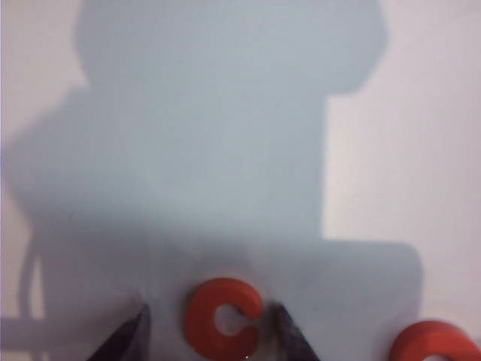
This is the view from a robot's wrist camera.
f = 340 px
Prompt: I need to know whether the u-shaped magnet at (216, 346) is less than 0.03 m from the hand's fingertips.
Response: Yes

